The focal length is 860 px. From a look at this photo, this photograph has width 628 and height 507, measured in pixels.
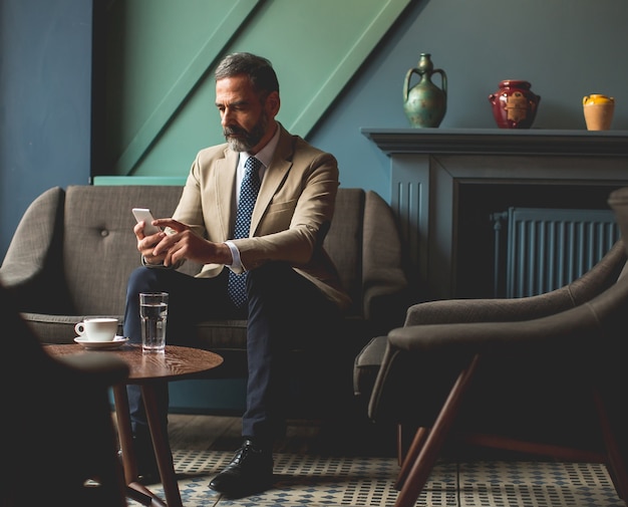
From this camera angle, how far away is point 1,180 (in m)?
3.42

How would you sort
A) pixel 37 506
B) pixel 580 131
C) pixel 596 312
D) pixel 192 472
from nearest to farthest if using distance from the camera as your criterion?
pixel 37 506 → pixel 596 312 → pixel 192 472 → pixel 580 131

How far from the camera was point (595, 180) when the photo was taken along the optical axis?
3.17 metres

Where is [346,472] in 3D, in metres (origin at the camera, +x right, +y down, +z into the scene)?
(0.10, 0.64, 2.54)

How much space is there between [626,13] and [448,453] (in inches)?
70.2

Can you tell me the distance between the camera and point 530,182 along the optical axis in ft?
10.5

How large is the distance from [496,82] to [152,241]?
1.55m

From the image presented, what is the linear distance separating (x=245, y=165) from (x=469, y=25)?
1.11 metres

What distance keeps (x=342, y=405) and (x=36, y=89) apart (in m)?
1.71

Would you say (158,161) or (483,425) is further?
(158,161)

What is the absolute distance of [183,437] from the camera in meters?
2.95

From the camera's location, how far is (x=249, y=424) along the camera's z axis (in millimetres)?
2361

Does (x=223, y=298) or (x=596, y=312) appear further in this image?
(x=223, y=298)

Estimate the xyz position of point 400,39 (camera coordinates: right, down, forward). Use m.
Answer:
(0.34, -0.83, 3.35)

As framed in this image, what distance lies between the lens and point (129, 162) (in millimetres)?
3486

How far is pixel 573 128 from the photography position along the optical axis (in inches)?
129

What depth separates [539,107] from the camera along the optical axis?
3.29m

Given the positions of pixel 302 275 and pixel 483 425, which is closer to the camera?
pixel 483 425

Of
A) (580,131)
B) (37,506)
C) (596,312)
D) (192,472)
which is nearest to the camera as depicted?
(37,506)

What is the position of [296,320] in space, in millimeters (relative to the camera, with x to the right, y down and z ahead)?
(-51, 196, 2514)

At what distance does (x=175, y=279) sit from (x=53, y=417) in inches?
55.5

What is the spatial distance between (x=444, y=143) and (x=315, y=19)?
740 millimetres

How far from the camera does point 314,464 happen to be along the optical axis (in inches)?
103
